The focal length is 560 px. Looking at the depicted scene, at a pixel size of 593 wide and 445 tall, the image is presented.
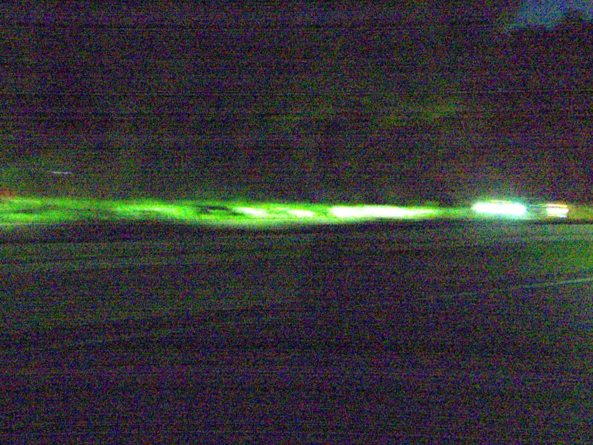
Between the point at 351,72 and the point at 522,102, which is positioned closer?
the point at 351,72

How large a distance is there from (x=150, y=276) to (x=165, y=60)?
75.0 ft

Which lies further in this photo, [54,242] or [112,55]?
[112,55]

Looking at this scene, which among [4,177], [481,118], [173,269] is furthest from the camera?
[481,118]

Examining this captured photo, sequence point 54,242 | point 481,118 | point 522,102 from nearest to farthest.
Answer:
point 54,242 < point 481,118 < point 522,102

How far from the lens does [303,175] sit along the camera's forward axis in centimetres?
3378

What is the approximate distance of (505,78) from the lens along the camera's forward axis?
179ft

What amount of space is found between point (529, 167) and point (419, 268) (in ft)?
135

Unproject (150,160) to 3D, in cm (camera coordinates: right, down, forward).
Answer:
(-807, -328, 2980)

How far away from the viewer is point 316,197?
32265 millimetres

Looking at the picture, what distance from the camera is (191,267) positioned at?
731 centimetres

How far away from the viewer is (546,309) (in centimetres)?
759

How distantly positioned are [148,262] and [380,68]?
2604 centimetres

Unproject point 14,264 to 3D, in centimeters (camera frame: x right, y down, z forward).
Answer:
(-288, 42, 538)

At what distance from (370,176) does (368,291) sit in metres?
31.4

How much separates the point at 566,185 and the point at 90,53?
3969 centimetres

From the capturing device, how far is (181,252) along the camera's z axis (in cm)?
661

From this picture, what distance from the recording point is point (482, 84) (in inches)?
1753

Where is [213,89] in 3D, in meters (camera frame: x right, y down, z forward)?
(-5.04, -7.86, 33.44)

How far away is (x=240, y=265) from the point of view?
23.7ft

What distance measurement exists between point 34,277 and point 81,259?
0.83 meters

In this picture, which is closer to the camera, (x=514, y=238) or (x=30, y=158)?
(x=514, y=238)

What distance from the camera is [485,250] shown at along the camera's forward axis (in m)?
10.3
